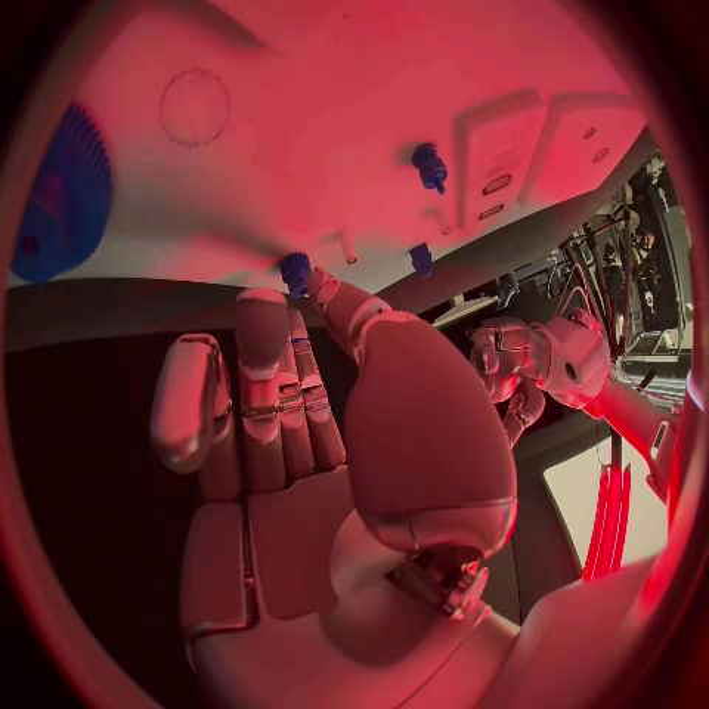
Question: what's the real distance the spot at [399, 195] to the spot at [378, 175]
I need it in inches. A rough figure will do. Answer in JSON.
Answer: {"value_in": 1}

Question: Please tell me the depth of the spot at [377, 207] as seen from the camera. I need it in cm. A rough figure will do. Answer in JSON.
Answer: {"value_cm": 12}

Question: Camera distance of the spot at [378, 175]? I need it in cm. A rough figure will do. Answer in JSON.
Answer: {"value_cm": 9}

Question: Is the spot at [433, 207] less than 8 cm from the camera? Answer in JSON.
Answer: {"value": false}

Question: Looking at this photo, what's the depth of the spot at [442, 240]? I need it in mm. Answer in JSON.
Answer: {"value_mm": 184}

